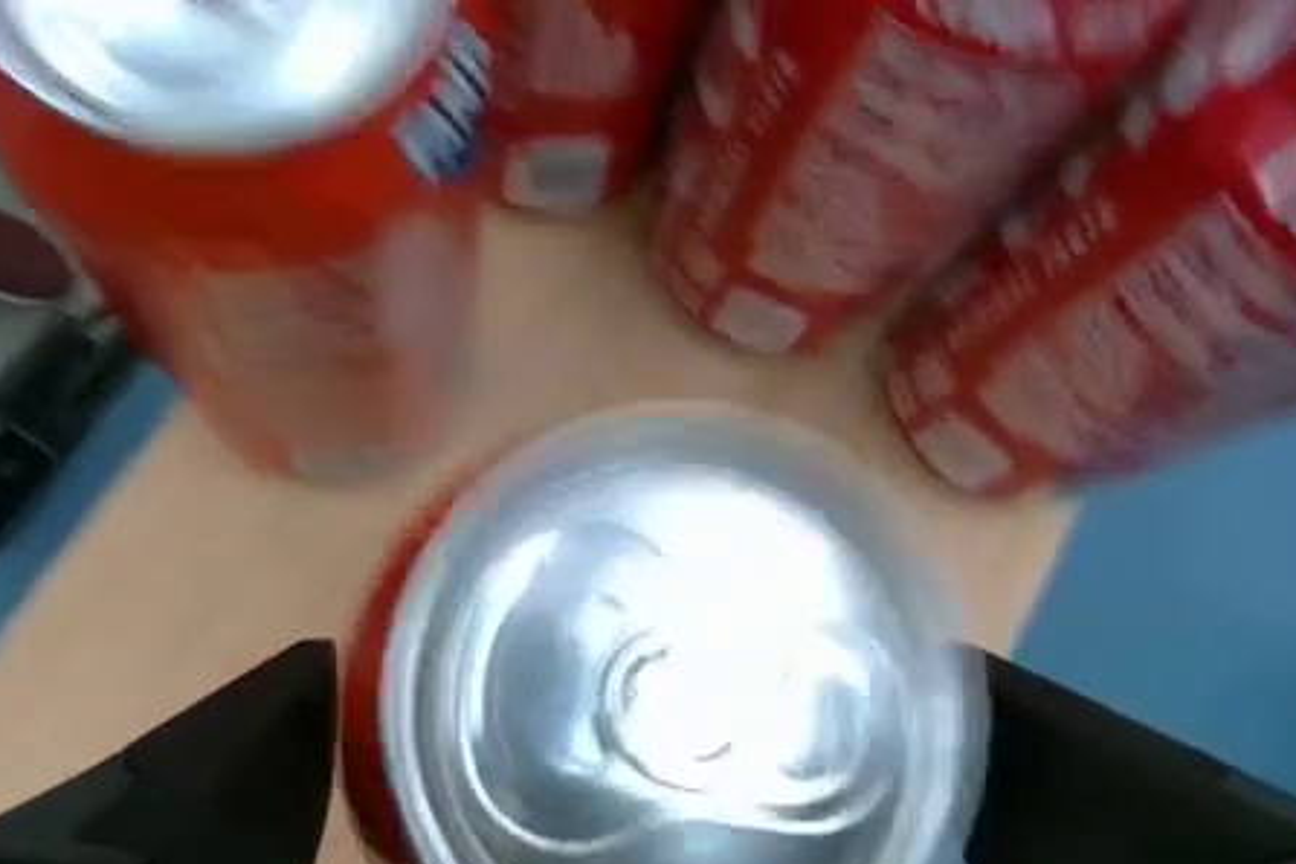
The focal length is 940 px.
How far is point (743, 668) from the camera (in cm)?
8.2
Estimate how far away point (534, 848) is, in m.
0.08
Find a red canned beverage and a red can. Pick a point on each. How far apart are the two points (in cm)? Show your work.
Red canned beverage: at (1230, 271), depth ≈ 13.1 cm
Red can: at (250, 187), depth ≈ 10.2 cm
Difference across the image ≈ 12.8 cm
Depth difference = 13.1 - 10.2 = 2.9 cm
Straight-line distance = sqrt(difference across the image^2 + depth difference^2) = sqrt(12.8^2 + 2.9^2) = 13.1 cm
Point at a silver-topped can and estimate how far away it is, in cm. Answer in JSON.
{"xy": [665, 705], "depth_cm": 8.1}
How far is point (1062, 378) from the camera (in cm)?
16.8
